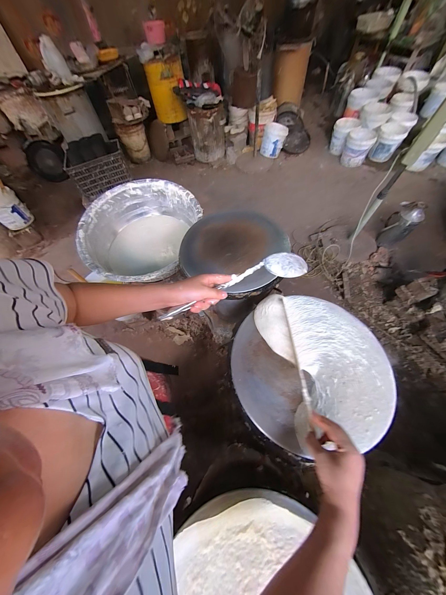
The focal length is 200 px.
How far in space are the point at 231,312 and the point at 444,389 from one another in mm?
1279

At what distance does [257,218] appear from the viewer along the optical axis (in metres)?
0.71

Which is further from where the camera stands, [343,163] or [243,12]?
[343,163]

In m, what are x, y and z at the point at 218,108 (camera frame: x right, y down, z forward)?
(-0.046, -1.880, 1.976)

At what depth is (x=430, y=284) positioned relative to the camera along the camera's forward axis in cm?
109.3

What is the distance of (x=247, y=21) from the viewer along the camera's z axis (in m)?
1.42

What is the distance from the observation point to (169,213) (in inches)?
43.67

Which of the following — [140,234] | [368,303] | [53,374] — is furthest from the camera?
[368,303]

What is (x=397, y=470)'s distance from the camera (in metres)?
0.66

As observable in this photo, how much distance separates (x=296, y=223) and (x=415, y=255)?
1026 mm

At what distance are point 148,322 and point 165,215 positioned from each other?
0.76m

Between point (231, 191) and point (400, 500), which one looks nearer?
point (400, 500)

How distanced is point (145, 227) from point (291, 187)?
1.71 metres

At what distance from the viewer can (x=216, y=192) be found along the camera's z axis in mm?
2217

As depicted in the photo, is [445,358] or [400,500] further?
[445,358]

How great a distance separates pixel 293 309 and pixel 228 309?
25.5cm

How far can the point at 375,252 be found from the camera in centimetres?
154.5

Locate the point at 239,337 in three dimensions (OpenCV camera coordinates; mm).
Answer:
(43, 106, 527)

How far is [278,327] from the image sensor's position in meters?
0.50

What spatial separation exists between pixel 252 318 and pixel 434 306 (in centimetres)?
111.8

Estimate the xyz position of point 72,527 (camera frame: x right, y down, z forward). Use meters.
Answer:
(-0.106, 0.161, 0.139)

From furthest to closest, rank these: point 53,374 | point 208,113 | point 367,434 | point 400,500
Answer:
1. point 208,113
2. point 400,500
3. point 367,434
4. point 53,374

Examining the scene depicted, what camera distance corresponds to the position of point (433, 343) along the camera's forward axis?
1.07 metres
